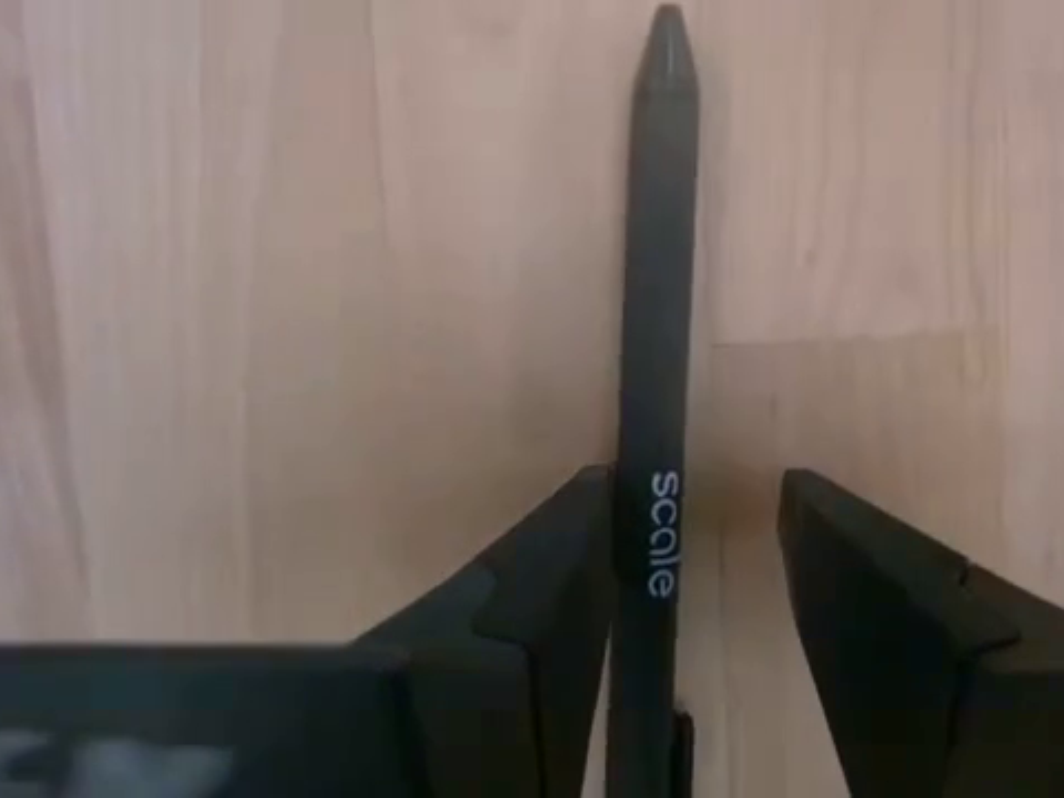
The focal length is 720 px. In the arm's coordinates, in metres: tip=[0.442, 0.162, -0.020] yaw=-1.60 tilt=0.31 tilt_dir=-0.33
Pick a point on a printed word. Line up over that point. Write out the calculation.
Printed word: pixel (663, 535)
Where the gripper would land: (693, 515)
Offset right in the image ≈ -0.006 m
Offset up in the image ≈ 0.001 m
Image right, in the arm's axes = (cos(yaw), sin(yaw)) = (cos(-1.60), sin(-1.60)) = (-0.029, -1.000)
Image up, in the arm's axes = (-sin(yaw), cos(yaw)) = (1.000, -0.029)
Move = offset right × image right + offset up × image up = -0.006 × (-0.029, -1.000) + 0.001 × (1.000, -0.029) = (0.001, 0.006) m
Target = tip + move = (0.442, 0.162) + (0.001, 0.006) = (0.443, 0.168) m
Length of the move = √(0.001² + 0.006²) = 0.006 m
Lined up already (within 0.02 m)? 0.006 < 0.02, so yes
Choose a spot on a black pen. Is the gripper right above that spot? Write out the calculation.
Black pen: pixel (657, 264)
Where the gripper would land: (693, 515)
Offset right in the image ≈ -0.008 m
Offset up in the image ≈ 0.036 m
Image right, in the arm's axes = (cos(yaw), sin(yaw)) = (cos(-1.60), sin(-1.60)) = (-0.029, -1.000)
Image up, in the arm's axes = (-sin(yaw), cos(yaw)) = (1.000, -0.029)
Move = offset right × image right + offset up × image up = -0.008 × (-0.029, -1.000) + 0.036 × (1.000, -0.029) = (0.036, 0.007) m
Target = tip + move = (0.442, 0.162) + (0.036, 0.007) = (0.478, 0.169) m
Length of the move = √(0.036² + 0.007²) = 0.037 m
Lined up (within 0.02 m)? 0.037 ≥ 0.02, so no
